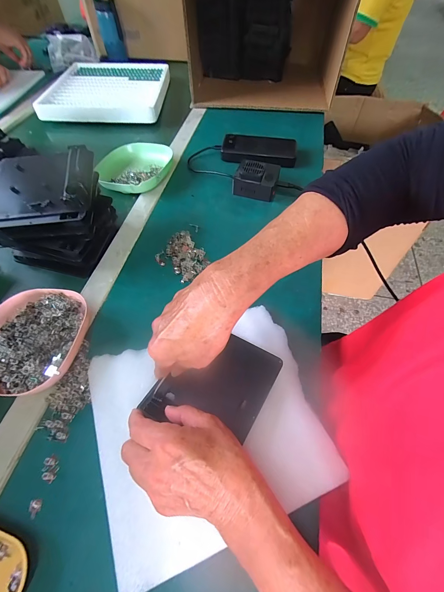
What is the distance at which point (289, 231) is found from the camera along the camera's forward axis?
0.751 ft

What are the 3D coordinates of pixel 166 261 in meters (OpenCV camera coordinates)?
(-0.086, -0.054, 0.420)

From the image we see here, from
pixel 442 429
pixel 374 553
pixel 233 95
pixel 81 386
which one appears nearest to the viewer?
pixel 442 429

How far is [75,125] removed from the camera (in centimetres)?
65.2

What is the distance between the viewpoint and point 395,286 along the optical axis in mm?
1291

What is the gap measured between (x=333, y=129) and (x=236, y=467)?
4.394 feet

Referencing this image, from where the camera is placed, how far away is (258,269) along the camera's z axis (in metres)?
0.22

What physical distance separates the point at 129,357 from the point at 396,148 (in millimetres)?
343

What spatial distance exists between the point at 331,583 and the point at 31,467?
11.15 inches

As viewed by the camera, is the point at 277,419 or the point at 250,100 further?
the point at 250,100

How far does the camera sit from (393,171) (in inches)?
8.89

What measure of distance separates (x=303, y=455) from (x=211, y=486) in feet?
0.36

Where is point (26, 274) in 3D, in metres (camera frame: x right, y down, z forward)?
(-0.304, -0.033, 0.418)

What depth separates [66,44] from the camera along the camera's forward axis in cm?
75.6

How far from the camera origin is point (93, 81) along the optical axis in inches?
28.40

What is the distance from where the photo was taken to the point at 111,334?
1.140 ft

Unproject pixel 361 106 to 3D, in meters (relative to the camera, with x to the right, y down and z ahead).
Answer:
(0.551, -0.750, 1.066)

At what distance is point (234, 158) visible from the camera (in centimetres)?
56.0

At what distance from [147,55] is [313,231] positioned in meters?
1.01

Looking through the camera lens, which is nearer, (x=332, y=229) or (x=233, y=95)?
(x=332, y=229)

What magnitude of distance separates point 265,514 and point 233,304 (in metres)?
0.16

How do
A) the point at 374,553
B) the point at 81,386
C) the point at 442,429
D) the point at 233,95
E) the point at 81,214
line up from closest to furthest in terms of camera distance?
the point at 442,429 < the point at 374,553 < the point at 81,386 < the point at 81,214 < the point at 233,95

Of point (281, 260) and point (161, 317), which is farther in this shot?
point (161, 317)
